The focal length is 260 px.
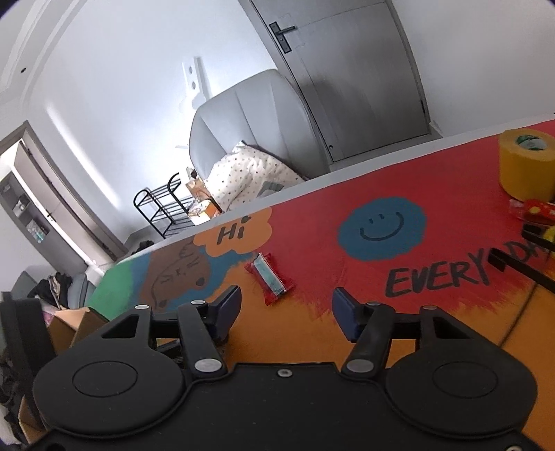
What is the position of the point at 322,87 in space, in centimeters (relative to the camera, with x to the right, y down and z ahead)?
(24.3, -92.6, 149.8)

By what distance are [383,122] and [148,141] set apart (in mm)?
1830

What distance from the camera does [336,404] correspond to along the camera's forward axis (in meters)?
0.04

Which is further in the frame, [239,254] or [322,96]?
[322,96]

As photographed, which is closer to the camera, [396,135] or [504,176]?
[504,176]

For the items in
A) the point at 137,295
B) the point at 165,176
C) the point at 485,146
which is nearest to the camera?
the point at 485,146

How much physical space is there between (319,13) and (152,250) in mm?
1591

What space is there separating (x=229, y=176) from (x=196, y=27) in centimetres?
129.2

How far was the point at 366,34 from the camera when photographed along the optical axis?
1211mm

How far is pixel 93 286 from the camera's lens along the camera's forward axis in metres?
1.36

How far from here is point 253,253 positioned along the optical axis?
320 mm

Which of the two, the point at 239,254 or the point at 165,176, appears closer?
the point at 239,254

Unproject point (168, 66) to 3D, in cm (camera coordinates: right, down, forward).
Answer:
(-81.8, -115.1, 142.6)

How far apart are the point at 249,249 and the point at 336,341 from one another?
17.7 cm

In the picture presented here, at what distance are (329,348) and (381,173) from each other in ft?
0.76

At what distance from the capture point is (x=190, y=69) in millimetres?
1424

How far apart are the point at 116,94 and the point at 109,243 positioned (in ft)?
5.55

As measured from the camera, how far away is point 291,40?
51.27 inches

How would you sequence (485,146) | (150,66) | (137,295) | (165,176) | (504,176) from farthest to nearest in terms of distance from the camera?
(165,176) → (150,66) → (137,295) → (485,146) → (504,176)

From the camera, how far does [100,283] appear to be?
50.9cm

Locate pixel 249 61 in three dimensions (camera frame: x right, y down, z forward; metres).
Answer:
(-0.228, -1.088, 1.413)

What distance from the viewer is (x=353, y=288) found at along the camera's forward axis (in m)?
0.22

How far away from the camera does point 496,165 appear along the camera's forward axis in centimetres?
22.5
